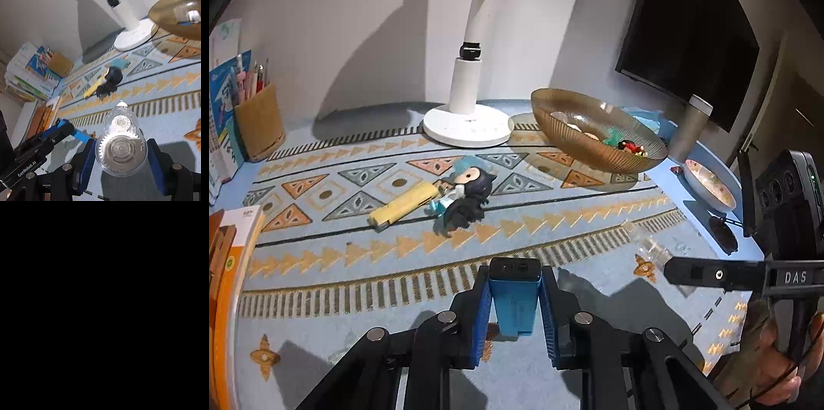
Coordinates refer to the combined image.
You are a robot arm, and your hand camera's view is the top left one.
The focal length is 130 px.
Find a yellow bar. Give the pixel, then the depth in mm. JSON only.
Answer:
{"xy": [92, 89], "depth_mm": 345}

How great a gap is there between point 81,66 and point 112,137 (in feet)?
1.629

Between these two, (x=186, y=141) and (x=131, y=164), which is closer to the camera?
(x=131, y=164)

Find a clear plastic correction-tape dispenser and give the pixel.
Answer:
[121,145]

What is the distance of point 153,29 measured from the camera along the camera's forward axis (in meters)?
0.292

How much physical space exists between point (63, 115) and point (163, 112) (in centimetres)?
32.8

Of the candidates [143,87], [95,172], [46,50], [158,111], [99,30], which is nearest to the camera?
[158,111]

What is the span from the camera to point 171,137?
0.483 ft

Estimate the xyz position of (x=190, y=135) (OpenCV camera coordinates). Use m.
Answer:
(0.112, 0.043, 0.129)

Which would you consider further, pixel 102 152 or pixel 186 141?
pixel 186 141

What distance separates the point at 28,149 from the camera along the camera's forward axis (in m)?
0.198

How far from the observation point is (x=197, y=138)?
0.120 meters

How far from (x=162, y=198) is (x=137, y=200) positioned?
1.40 inches

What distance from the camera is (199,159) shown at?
105 mm

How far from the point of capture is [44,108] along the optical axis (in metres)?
0.483

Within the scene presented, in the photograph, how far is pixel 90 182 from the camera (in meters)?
0.202

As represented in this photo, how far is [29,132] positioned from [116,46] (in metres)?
0.505

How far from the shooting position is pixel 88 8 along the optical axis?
411mm

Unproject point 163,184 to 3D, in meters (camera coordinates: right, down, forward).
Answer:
(0.035, 0.048, 0.056)
